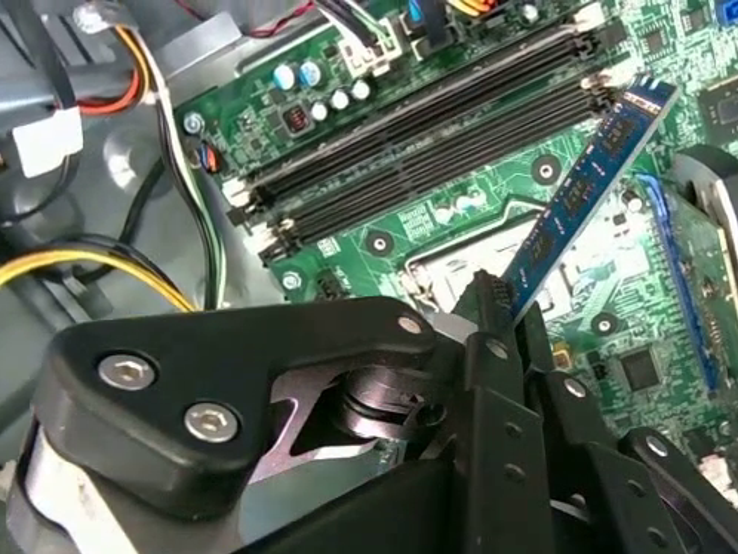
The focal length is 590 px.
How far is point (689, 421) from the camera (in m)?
0.292
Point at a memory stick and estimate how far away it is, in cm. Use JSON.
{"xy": [590, 178], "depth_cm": 14.8}
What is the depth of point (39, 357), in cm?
26.0
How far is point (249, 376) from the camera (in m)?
0.083
